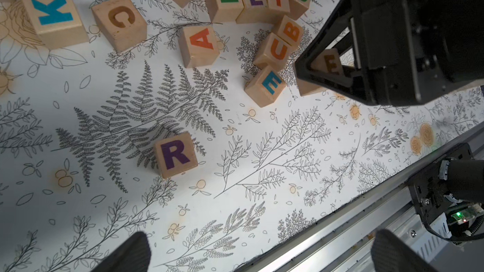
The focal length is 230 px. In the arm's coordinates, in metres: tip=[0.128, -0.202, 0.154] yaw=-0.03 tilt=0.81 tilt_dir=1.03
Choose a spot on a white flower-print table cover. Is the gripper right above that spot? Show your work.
White flower-print table cover: pixel (44, 122)
Where the gripper would land: (189, 196)
Offset right in the picture: about -0.116 m
Offset up in the picture: about 0.058 m
Picture right, in the arm's axes = (cos(yaw), sin(yaw)) = (cos(-0.03), sin(-0.03)) = (1.000, -0.030)
Picture up, in the arm's axes = (-sin(yaw), cos(yaw)) = (0.030, 1.000)
Move = offset right * picture right + offset up * picture up = -0.116 * (1.000, -0.030) + 0.058 * (0.030, 1.000) = (-0.114, 0.061) m
Target = tip + move = (0.128, -0.202) + (-0.114, 0.061) = (0.014, -0.141) m
Distance to move = sqrt((-0.114)^2 + 0.061^2) = 0.129 m
Lined up (within 0.02 m)? 0.129 >= 0.02, so no
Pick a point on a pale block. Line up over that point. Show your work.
Pale block: pixel (53, 14)
Where the gripper would land: (189, 196)
Offset right in the picture: about -0.113 m
Offset up in the picture: about 0.130 m
Picture right, in the arm's axes = (cos(yaw), sin(yaw)) = (cos(-0.03), sin(-0.03)) = (1.000, -0.030)
Picture up, in the arm's axes = (-sin(yaw), cos(yaw)) = (0.030, 1.000)
Move = offset right * picture right + offset up * picture up = -0.113 * (1.000, -0.030) + 0.130 * (0.030, 1.000) = (-0.109, 0.133) m
Target = tip + move = (0.128, -0.202) + (-0.109, 0.133) = (0.019, -0.069) m
Distance to move = sqrt((-0.109)^2 + 0.133^2) = 0.172 m
Already lined up (within 0.02 m)? 0.172 >= 0.02, so no
